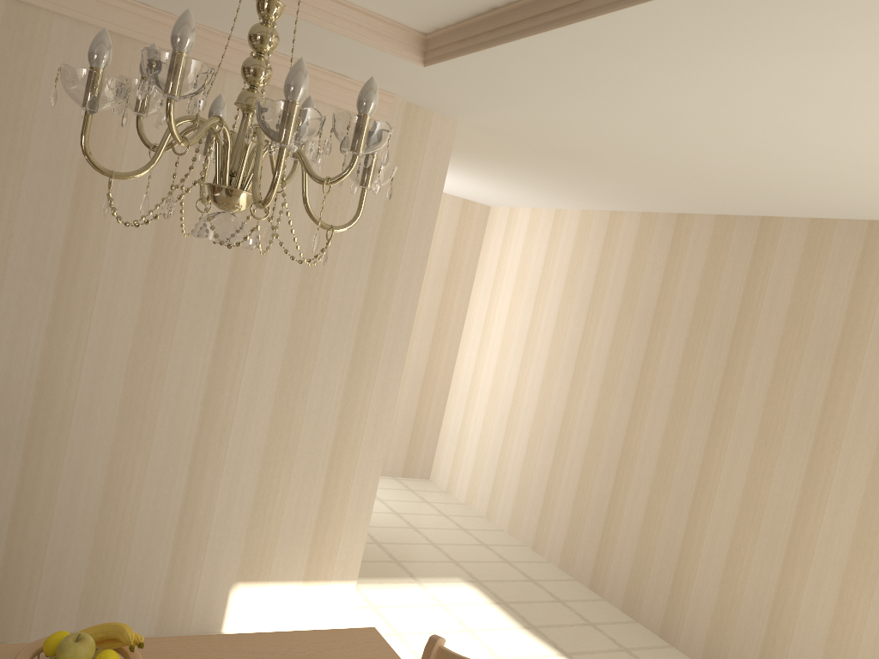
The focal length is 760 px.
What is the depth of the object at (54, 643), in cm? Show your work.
Endpoints: (63, 630), (46, 656)
Real span ≈ 6.2 cm
Span in the image = √((63 − 46)² + (656 − 630)²) = 31 px
Depth = focal length × real span / span in the image = 760 × 6.2 / 31 = 152.0 cm
